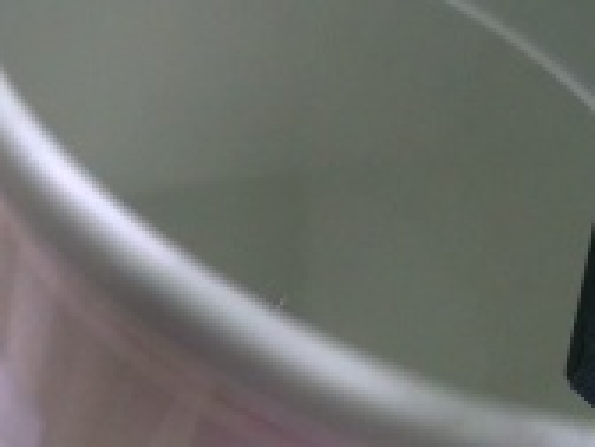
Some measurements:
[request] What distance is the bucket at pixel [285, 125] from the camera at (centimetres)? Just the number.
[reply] 27.5
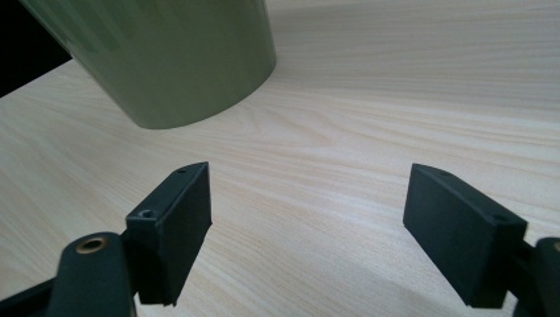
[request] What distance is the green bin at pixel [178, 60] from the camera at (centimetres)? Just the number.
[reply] 21.0
